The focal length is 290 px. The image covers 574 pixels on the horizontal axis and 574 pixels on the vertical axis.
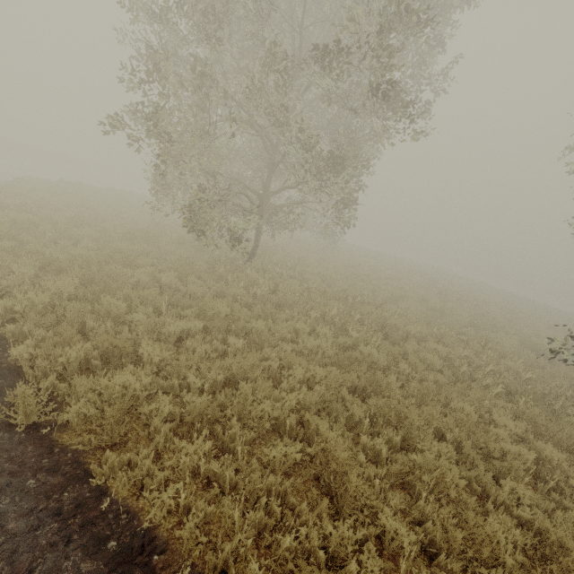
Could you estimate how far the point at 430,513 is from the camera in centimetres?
391

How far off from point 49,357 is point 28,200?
524 inches

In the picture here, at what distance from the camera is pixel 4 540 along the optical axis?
273 cm

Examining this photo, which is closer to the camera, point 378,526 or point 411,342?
point 378,526

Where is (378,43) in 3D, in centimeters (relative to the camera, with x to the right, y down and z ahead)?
(237, -627, 739)

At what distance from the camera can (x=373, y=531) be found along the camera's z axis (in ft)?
11.2

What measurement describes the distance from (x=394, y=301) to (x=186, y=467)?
12244 millimetres

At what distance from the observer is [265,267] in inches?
522

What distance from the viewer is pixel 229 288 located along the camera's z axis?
32.6ft

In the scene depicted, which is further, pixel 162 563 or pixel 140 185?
pixel 140 185

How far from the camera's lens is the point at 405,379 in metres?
7.54

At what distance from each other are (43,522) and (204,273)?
8037mm

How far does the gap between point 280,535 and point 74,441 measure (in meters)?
2.86

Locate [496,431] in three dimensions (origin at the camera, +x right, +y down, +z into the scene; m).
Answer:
(4.33, 2.99, 5.93)

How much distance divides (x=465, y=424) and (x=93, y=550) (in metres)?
6.46

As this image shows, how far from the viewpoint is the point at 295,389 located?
18.6 feet

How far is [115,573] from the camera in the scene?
270 centimetres

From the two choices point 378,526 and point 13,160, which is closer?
point 378,526

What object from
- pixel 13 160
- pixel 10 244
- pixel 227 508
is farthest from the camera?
pixel 13 160

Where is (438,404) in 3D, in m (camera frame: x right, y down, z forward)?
(3.54, 2.76, 6.73)

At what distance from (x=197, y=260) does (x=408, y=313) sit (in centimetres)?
992

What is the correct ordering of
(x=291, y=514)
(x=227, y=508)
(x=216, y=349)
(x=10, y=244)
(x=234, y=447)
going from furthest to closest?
(x=10, y=244), (x=216, y=349), (x=234, y=447), (x=291, y=514), (x=227, y=508)

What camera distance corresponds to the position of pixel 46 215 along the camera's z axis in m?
11.7
